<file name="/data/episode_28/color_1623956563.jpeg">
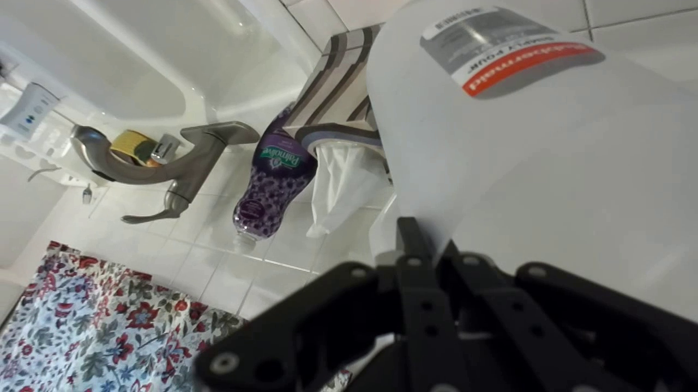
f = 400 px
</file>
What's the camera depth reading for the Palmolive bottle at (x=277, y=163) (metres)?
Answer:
0.564 m.
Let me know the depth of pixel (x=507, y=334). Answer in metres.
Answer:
0.090 m.
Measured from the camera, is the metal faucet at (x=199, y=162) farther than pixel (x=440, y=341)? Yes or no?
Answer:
Yes.
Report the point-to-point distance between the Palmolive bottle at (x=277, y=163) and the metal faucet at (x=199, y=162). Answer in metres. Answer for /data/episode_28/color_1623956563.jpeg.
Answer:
0.261 m.
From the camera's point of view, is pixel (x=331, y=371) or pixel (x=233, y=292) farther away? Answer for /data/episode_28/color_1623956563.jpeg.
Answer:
Pixel (x=233, y=292).
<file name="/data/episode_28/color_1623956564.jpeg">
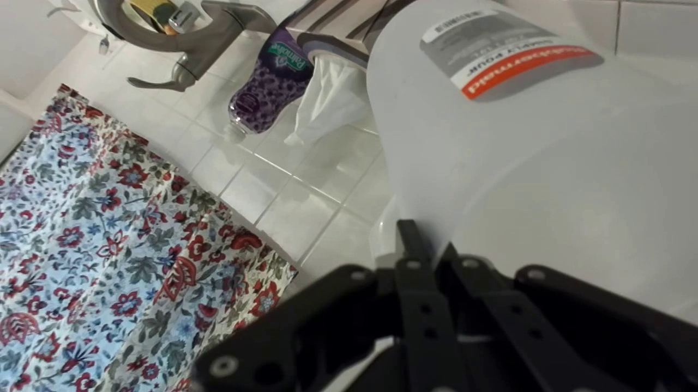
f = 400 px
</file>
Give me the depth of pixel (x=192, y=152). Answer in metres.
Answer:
0.810 m.
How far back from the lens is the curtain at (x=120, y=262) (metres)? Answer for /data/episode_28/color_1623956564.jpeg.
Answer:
0.546 m.
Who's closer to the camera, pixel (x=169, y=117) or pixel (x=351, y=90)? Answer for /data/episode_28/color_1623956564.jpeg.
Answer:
Pixel (x=351, y=90).
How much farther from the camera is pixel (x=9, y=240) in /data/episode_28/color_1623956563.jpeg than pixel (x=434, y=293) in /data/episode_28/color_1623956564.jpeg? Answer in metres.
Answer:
1.286 m.
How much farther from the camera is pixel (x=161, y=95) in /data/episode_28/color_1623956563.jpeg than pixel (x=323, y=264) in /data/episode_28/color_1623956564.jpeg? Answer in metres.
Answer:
0.327 m.
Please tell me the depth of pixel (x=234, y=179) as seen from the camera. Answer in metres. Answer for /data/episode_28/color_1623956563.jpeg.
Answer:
0.844 m.
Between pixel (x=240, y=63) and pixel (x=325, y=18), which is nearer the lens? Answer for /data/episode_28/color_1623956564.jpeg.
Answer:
Pixel (x=325, y=18).
